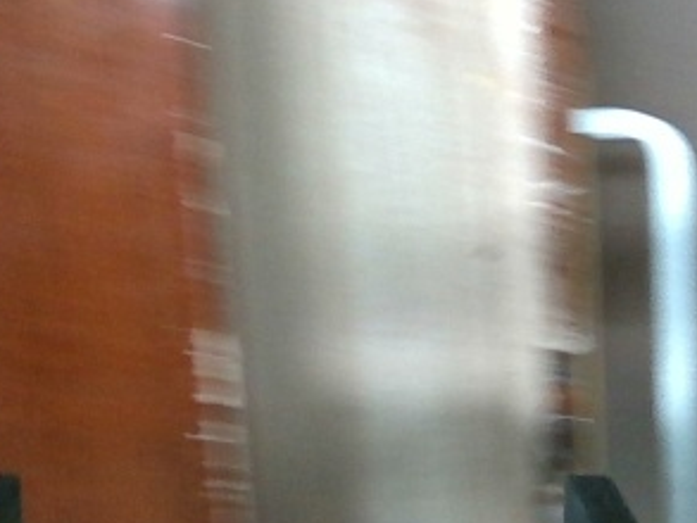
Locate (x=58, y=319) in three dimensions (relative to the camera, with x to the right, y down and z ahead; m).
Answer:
(-0.081, 0.016, 0.261)

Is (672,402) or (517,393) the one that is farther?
(672,402)

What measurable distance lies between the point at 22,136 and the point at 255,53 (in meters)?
0.071

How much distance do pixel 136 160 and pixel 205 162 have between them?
0.018 metres

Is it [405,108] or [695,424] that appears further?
[695,424]

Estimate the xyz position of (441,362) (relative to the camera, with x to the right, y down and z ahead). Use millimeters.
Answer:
(29, 30, 291)

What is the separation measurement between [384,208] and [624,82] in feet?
0.588

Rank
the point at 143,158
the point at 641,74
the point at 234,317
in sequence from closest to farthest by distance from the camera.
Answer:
1. the point at 143,158
2. the point at 234,317
3. the point at 641,74

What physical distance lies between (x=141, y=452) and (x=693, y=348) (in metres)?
0.272

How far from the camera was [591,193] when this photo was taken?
0.423m

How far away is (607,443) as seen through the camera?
0.450 m

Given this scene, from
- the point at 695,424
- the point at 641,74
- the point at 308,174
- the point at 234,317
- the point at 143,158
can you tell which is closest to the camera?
the point at 143,158

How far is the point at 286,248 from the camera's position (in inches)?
11.31

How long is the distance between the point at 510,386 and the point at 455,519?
4.9 centimetres

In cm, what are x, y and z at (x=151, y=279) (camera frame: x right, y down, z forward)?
(-5.3, 0.4, 25.1)

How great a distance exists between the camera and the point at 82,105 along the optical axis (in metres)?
0.244

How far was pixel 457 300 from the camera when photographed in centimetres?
28.6

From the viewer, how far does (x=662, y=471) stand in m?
0.447

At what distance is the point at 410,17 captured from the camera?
0.879 ft

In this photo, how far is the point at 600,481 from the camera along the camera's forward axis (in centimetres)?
14.8

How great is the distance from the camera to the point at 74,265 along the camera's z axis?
255mm

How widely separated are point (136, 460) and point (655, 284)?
26.1 centimetres

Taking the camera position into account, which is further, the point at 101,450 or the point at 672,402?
the point at 672,402
